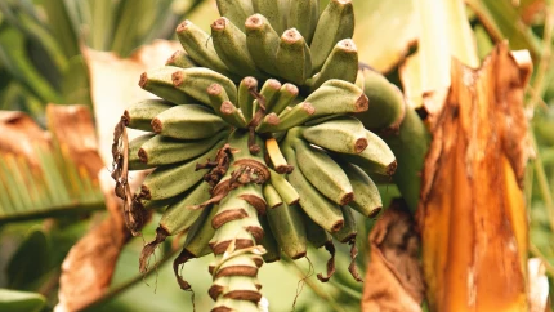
How far back from the lens is the green banana at (166, 151), in meters? Round it. Leave out the unit.
1.4
